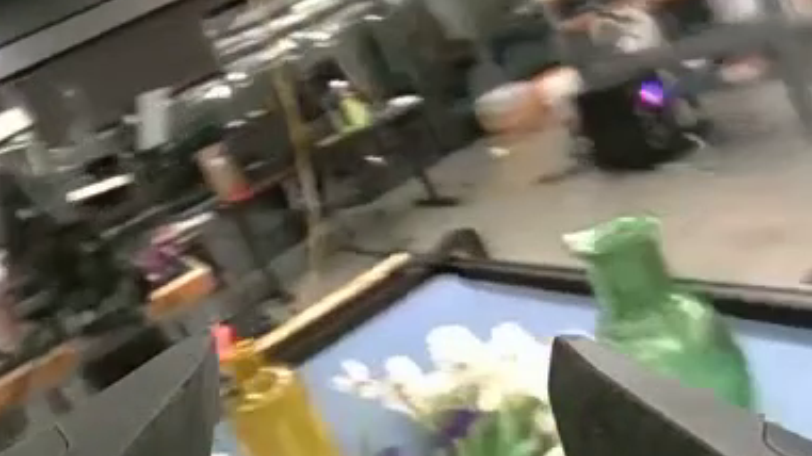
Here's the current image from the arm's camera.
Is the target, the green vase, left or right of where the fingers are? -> Right
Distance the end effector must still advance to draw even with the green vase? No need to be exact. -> Roughly 8 inches
